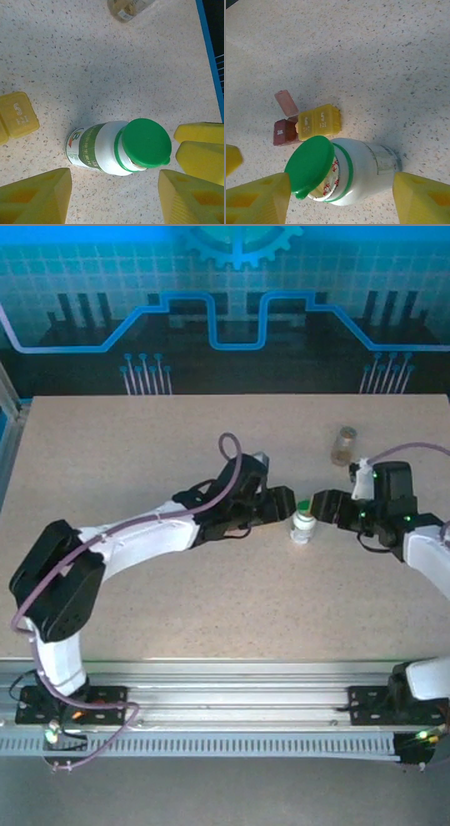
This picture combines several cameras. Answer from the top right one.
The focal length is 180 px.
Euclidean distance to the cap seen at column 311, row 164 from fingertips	0.9 in.
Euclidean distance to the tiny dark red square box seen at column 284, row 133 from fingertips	7.8 in.
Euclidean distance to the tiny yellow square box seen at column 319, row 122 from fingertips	5.8 in.
